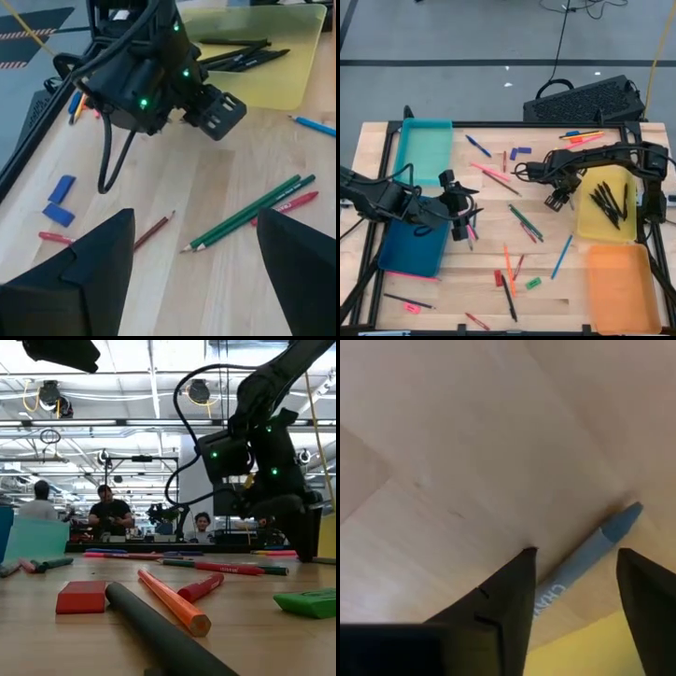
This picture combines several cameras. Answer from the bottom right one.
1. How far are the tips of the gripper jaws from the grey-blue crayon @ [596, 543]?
roughly 13 millimetres
